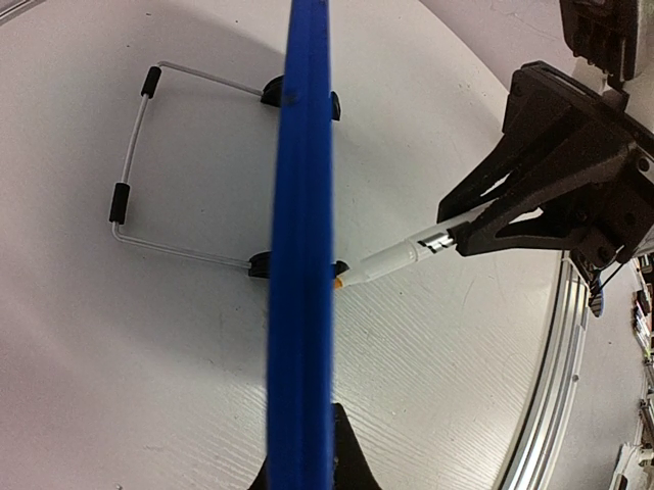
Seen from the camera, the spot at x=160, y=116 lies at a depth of 9.7 in.
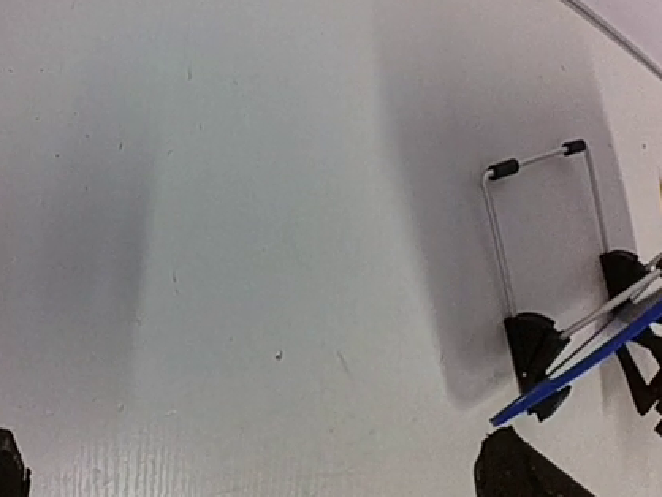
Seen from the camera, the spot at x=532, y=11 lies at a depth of 18.4 in.
